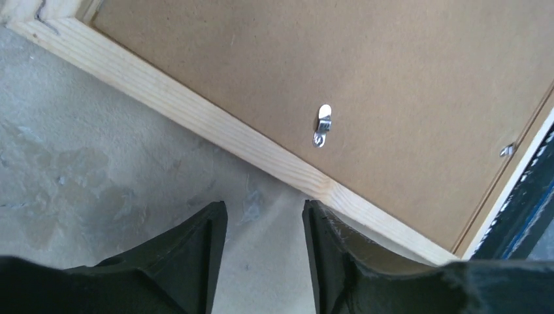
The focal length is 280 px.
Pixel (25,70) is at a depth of 10 centimeters.
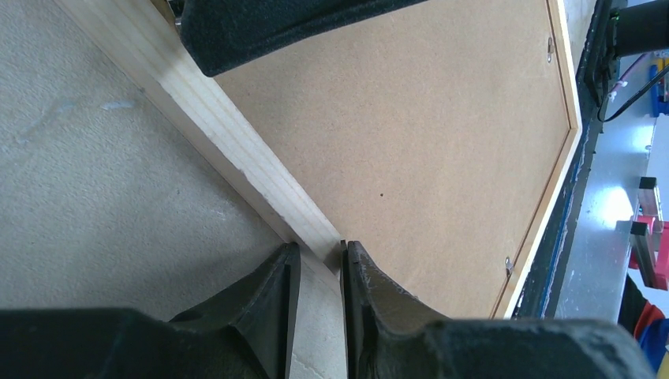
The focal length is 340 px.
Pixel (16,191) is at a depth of 9 centimeters.
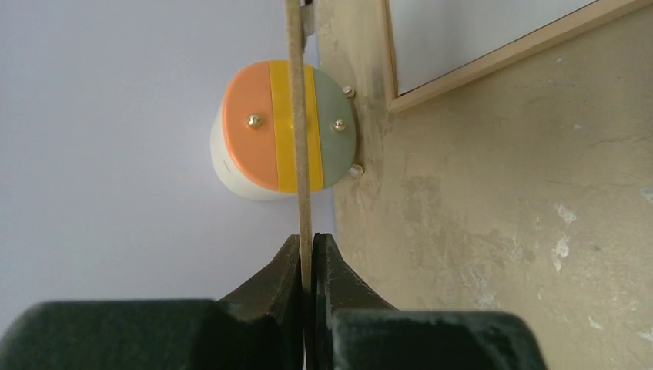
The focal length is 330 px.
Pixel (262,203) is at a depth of 69 centimeters.
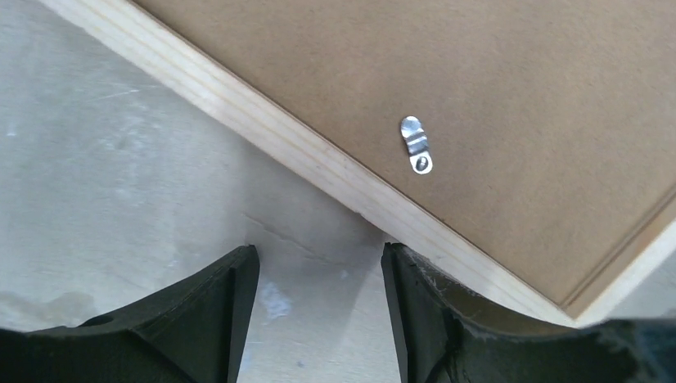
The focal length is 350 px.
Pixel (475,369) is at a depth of 6 centimeters.
